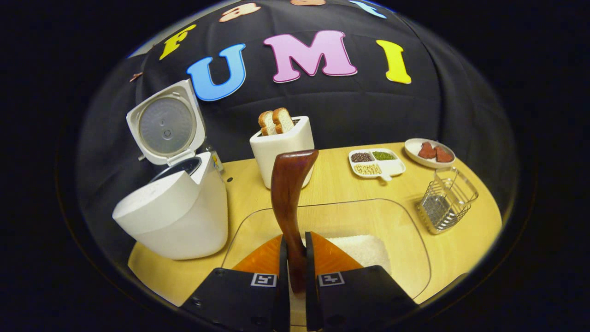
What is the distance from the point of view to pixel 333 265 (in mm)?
76

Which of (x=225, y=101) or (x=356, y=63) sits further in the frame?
(x=225, y=101)

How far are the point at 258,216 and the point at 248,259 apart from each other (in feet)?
0.790

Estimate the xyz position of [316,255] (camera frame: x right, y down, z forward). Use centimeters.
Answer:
(1.6, 7.2, 9.3)

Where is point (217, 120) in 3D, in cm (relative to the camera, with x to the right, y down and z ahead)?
(-36.8, -26.5, 60.1)

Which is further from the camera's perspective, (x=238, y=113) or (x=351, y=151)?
(x=238, y=113)

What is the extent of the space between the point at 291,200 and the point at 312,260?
2.05 inches

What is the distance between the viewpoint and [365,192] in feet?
1.029

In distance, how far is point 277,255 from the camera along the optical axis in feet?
0.305

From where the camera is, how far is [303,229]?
0.866 feet

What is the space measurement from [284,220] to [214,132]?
0.699 meters

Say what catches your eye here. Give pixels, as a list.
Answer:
- open rice cooker [172,216]

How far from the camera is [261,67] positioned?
476 millimetres

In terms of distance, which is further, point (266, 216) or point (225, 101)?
point (225, 101)

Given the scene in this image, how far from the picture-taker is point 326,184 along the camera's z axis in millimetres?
374

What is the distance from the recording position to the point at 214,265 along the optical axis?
0.199 m

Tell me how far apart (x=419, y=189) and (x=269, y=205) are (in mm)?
375

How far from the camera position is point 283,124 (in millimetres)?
329
